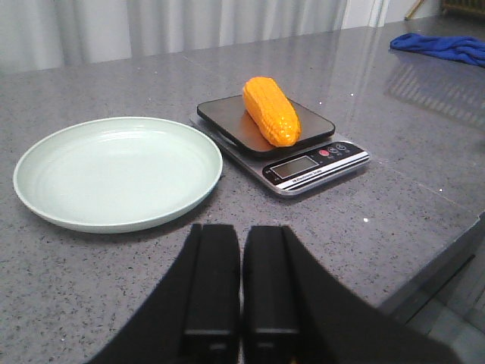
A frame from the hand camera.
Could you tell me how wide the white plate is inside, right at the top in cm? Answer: 19.2 cm.
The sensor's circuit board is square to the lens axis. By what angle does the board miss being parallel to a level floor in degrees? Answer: 55°.
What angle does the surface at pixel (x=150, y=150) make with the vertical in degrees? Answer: 86°.
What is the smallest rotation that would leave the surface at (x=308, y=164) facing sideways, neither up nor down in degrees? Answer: 88°.
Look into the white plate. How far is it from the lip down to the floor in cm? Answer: 2.2 cm.
